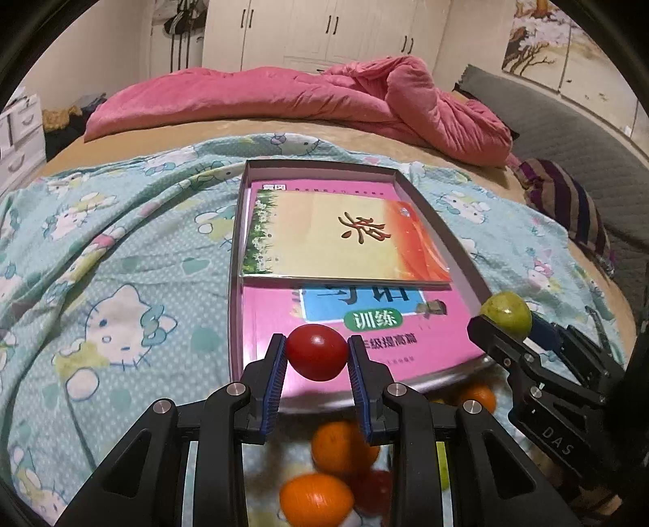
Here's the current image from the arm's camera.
the camera and the bedspread at column 122, row 264 more than 80 millimetres apart? If it isn't there, say "absent".
Yes
